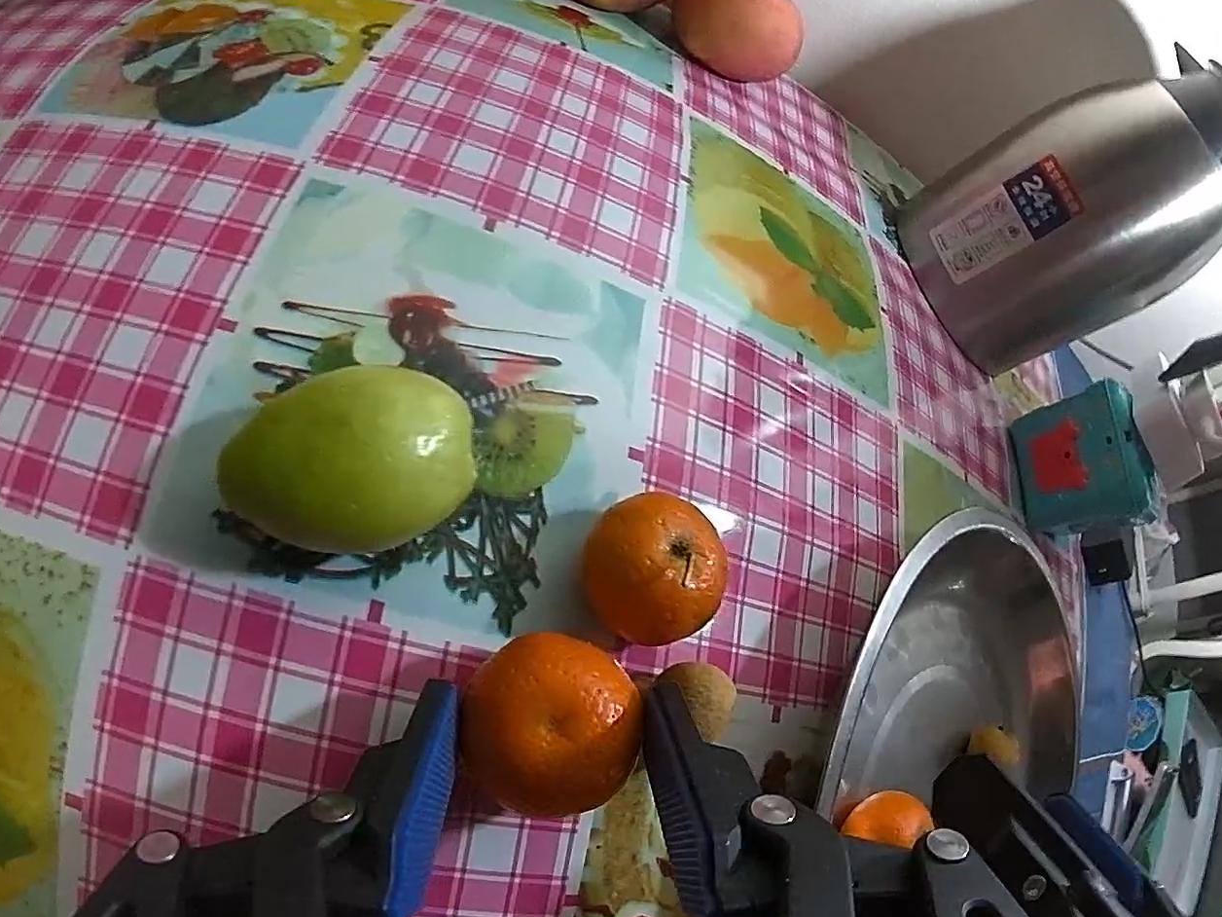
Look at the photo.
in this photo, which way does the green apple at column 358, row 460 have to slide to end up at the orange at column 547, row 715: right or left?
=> Right
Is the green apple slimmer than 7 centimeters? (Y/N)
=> Y
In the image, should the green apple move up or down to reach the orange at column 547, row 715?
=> Down
